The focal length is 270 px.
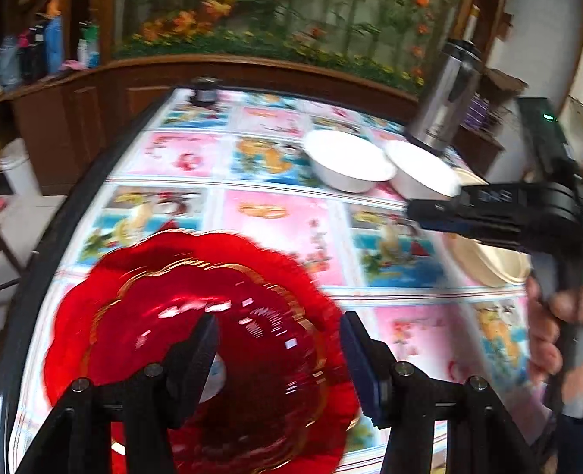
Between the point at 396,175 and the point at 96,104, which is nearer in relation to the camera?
the point at 396,175

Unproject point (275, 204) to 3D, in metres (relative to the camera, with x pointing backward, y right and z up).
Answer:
(-0.309, -0.019, 0.038)

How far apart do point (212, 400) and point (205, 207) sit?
200 millimetres

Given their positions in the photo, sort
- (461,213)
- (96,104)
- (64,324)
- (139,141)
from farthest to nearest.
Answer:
(96,104)
(139,141)
(461,213)
(64,324)

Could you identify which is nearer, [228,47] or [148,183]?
[148,183]

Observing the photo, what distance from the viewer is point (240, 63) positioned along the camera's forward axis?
1029 mm

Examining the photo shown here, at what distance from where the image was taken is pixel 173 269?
18.9cm

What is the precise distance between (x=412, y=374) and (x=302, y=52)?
4.589ft

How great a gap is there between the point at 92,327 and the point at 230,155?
0.30 metres

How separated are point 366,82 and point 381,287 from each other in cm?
127.8

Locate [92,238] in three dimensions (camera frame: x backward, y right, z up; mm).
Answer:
(-219, -205, 1)

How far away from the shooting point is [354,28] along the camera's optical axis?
40.35 inches

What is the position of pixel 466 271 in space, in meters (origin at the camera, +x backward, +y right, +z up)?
(-0.307, 0.242, -0.044)

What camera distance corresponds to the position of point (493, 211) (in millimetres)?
134

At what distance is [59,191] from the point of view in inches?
44.97

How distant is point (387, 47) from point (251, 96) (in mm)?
1083

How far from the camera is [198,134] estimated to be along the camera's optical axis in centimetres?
39.4

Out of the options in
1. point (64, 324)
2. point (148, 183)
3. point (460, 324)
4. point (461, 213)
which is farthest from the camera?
point (148, 183)

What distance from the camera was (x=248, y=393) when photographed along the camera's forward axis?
0.518 ft

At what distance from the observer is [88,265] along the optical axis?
0.20 meters

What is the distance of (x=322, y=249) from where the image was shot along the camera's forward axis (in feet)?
0.91

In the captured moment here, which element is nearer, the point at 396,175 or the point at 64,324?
the point at 64,324

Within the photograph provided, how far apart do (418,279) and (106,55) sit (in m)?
1.52
